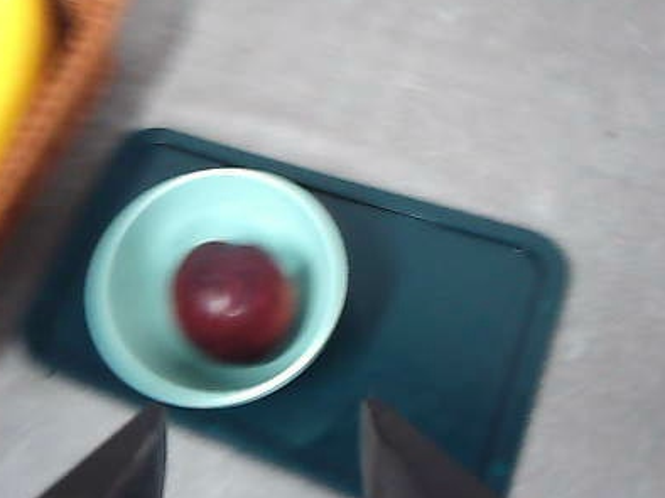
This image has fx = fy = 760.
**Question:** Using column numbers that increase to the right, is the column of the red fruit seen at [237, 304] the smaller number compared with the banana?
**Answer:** no

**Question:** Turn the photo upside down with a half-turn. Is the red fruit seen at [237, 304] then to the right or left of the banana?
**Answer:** left

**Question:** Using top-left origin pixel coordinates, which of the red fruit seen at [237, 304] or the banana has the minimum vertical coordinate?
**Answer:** the banana

